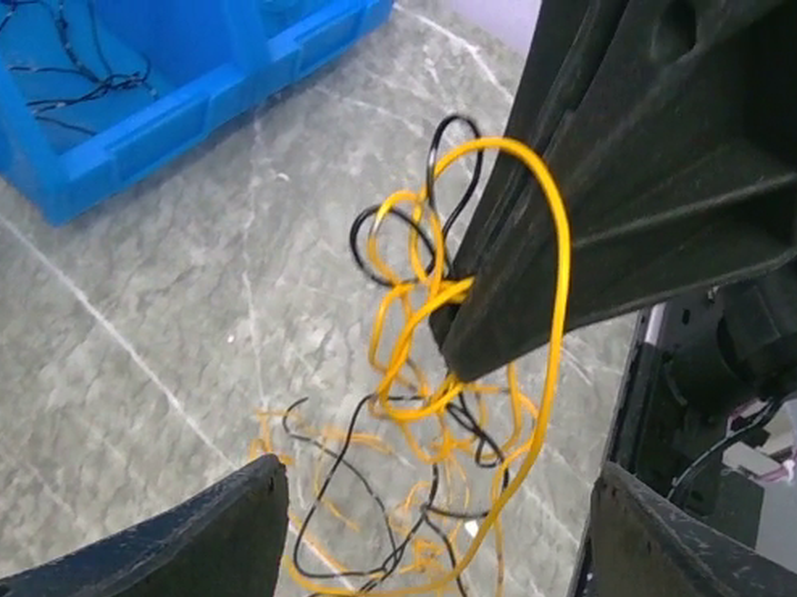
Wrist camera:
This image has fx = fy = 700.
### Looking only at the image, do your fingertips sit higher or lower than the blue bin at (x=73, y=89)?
lower

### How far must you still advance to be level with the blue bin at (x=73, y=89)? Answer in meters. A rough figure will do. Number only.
0.33

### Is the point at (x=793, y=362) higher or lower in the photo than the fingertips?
higher

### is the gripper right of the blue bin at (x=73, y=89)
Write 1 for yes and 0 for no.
1

